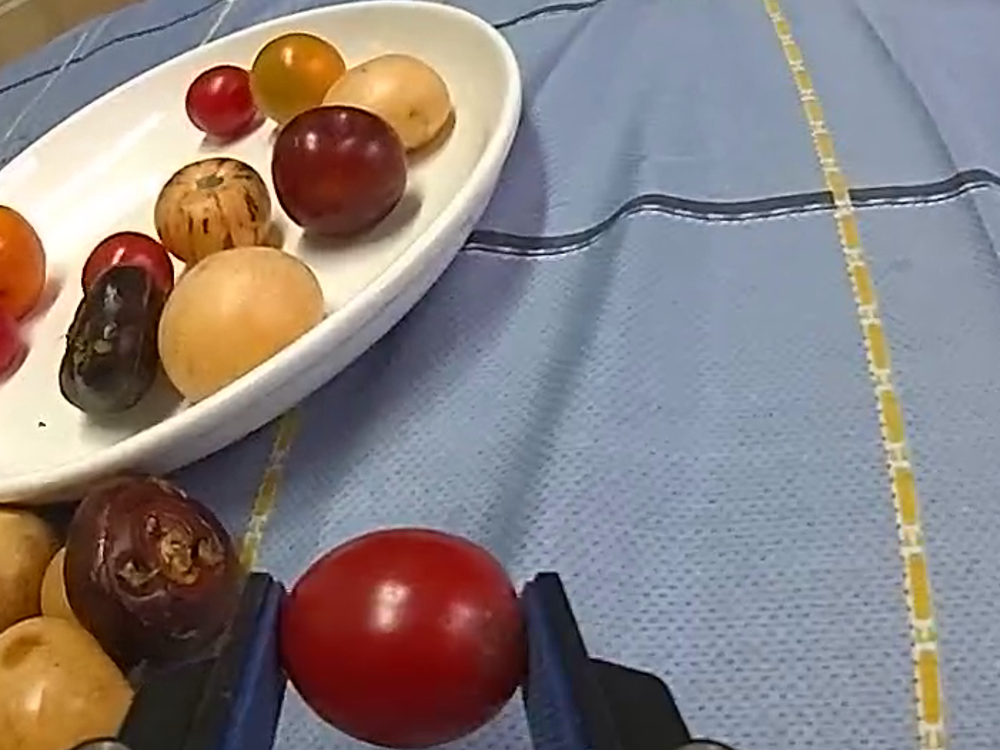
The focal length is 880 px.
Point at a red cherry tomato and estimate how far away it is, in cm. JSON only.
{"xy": [407, 659], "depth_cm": 11.5}
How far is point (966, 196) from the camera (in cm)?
19.9
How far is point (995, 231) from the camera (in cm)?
18.7
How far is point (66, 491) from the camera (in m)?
0.203
